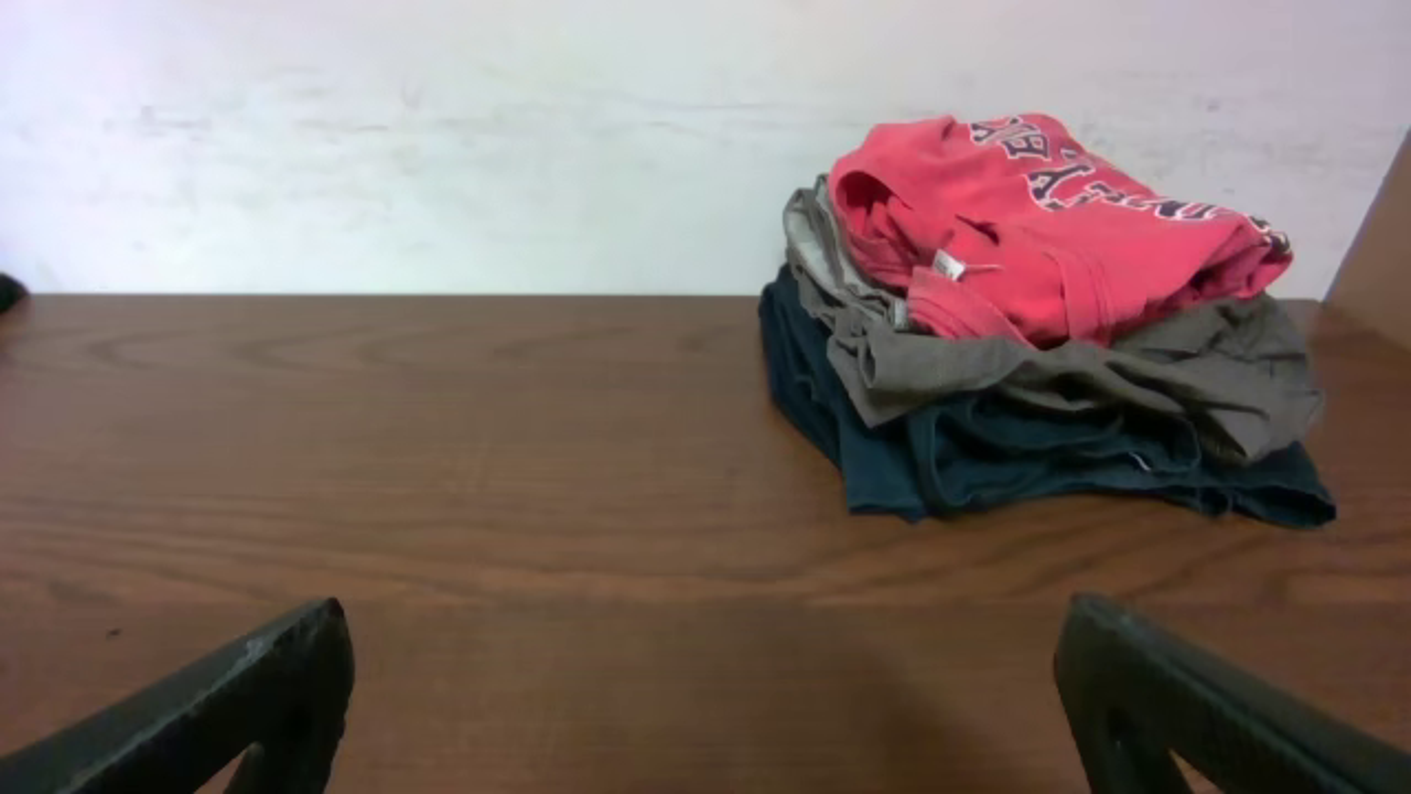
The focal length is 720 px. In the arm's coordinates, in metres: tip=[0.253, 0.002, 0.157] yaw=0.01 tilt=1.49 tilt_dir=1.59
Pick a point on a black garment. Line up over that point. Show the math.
Black garment: pixel (977, 453)
Spot straight below the gripper: below the picture
Offset right in the picture ~ 0.133 m
Offset up in the picture ~ 0.233 m
Picture right, in the arm's axes = (cos(yaw), sin(yaw)) = (cos(0.01), sin(0.01)) = (1.000, 0.010)
Picture up, in the arm's axes = (-sin(yaw), cos(yaw)) = (-0.010, 1.000)
Move = offset right * picture right + offset up * picture up = 0.133 * (1.000, 0.010) + 0.233 * (-0.010, 1.000) = (0.131, 0.234) m
Goal = tip + move = (0.253, 0.002) + (0.131, 0.234) = (0.384, 0.236) m
Length of the move = sqrt(0.131**2 + 0.234**2) = 0.268 m
Already lined up (within 0.02 m)? 0.268 >= 0.02, so no
